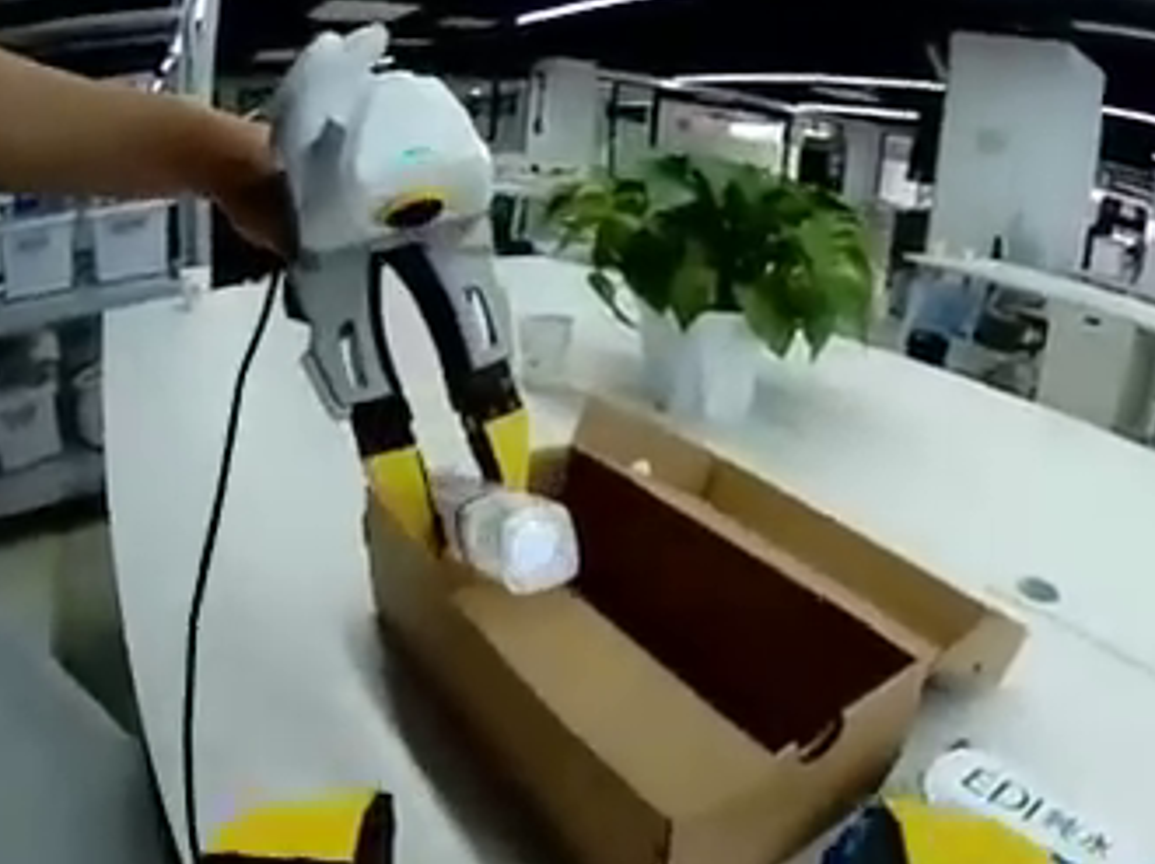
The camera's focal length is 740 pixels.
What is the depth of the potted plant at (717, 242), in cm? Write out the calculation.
Real span: about 24.0 cm
Opposite edges: (666, 157), (783, 352)
Span in pixels = sqrt((783 - 666)^2 + (352 - 157)^2) = 227 px
Depth = focal length * real span / span in pixels = 740 * 24.0 / 227 = 78.2 cm
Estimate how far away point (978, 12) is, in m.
4.317
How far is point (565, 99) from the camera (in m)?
5.555
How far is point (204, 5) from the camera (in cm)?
164.0
